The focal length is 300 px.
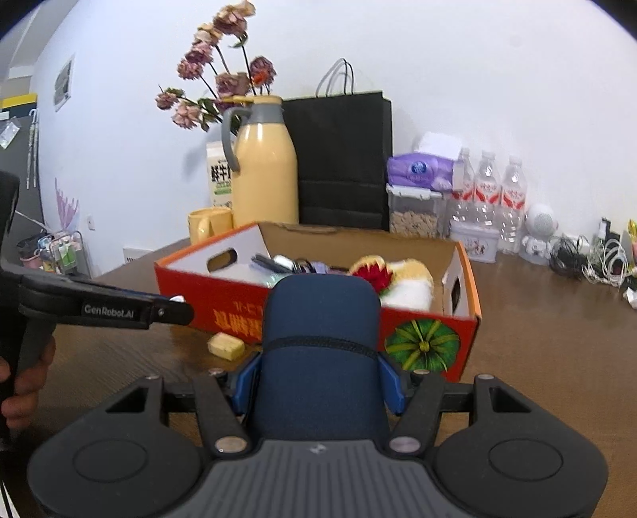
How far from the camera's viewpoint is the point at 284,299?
0.148 m

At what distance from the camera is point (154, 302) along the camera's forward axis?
0.495ft

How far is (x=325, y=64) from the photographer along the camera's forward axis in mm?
602

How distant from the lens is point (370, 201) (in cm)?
59.6

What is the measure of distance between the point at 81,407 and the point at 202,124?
26.06 inches

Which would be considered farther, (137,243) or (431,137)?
(137,243)

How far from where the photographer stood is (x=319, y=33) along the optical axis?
567mm

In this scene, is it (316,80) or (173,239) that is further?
(173,239)

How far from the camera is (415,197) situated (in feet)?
1.734

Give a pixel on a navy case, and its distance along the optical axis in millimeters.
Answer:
[321,351], 122 millimeters

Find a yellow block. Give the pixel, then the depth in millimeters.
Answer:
[226,346], 265 millimeters

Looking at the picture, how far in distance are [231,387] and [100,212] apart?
164.0 cm

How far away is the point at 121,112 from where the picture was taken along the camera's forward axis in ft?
3.015

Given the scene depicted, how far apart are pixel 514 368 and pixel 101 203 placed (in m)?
1.698

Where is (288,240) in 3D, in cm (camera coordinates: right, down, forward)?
(-5.2, -7.7, 47.9)

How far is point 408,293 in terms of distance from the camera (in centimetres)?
28.3

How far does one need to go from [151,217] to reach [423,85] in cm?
107.8

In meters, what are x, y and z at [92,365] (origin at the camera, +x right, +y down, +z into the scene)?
(-0.242, 0.082, 0.238)

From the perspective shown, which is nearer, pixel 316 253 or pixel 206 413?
pixel 206 413
